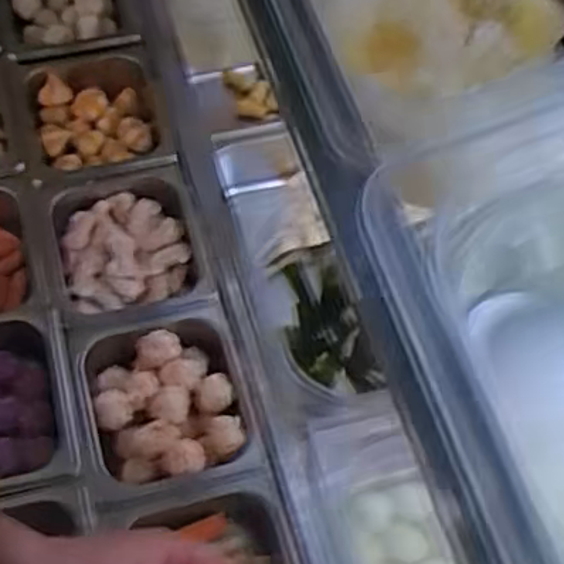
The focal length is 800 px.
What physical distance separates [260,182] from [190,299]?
0.22 m

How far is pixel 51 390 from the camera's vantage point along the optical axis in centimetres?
75.0

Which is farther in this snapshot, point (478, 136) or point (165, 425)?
point (165, 425)

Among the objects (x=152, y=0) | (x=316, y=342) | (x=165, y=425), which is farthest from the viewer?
(x=165, y=425)

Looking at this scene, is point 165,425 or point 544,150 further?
point 165,425

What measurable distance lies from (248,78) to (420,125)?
0.71 metres

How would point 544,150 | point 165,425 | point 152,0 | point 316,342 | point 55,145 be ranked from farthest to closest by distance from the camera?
point 55,145, point 165,425, point 152,0, point 316,342, point 544,150

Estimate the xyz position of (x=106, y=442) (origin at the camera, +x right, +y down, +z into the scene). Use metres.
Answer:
(-0.163, 0.149, 0.726)

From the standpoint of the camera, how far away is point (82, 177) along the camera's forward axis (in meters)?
0.86

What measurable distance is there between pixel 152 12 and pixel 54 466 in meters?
0.40

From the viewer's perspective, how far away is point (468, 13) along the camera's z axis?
38.3 centimetres

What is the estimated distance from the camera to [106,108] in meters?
0.94

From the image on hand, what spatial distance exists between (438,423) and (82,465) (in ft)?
1.73

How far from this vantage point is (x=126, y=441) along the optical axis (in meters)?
0.73

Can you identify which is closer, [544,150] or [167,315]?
[544,150]

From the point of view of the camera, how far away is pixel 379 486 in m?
0.53

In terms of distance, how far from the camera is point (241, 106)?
100.5 cm

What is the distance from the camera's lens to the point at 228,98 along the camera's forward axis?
103.6 cm

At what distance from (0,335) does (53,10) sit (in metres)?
0.49

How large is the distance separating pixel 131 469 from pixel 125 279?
0.670 ft

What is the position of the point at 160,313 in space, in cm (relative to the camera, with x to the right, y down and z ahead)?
(-11.9, 3.1, 77.7)

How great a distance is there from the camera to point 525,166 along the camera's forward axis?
35.3cm

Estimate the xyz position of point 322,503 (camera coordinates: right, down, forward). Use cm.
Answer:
(2.3, 12.7, 45.2)
